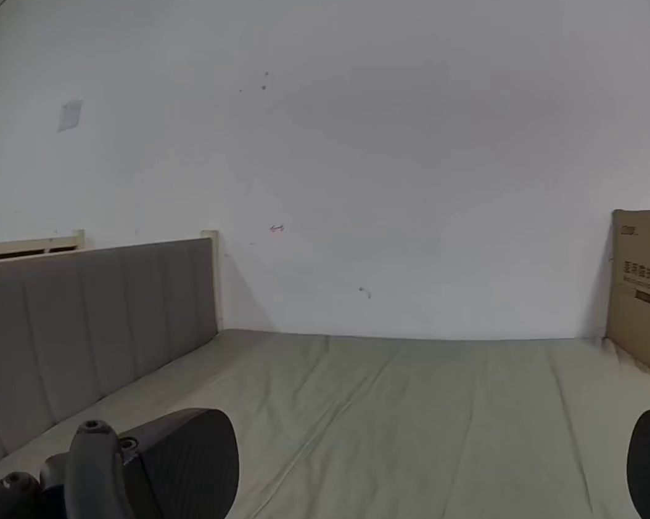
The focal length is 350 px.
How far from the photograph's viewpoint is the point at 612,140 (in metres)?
0.934

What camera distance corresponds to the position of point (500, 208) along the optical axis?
3.562 ft

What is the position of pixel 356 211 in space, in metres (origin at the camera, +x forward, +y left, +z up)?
(1.222, -0.106, 0.168)

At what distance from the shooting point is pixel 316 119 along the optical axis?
4.026 ft

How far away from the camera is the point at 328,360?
104.1 cm

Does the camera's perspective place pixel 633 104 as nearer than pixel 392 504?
No

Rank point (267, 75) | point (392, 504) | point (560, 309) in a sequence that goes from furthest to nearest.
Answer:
1. point (267, 75)
2. point (560, 309)
3. point (392, 504)

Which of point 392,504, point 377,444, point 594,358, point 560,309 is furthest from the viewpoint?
point 560,309

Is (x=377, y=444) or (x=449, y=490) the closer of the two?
(x=449, y=490)

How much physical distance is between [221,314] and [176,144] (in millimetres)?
726

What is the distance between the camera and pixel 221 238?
1374 mm

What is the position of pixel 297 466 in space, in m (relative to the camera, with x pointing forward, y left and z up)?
(0.550, 0.068, -0.355)

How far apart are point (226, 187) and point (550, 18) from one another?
56.64 inches

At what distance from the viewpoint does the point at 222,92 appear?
1.320m

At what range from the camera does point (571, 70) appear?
0.948 m

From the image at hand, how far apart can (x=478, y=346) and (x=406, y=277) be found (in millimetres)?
346

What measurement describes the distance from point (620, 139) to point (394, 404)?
4.042 feet

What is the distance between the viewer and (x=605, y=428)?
494mm

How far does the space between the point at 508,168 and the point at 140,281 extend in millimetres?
1222

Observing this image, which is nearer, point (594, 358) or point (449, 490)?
point (449, 490)

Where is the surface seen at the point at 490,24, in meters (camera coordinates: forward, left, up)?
(1.016, -0.559, 0.897)

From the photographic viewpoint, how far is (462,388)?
0.791 metres

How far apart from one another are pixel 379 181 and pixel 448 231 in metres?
0.297
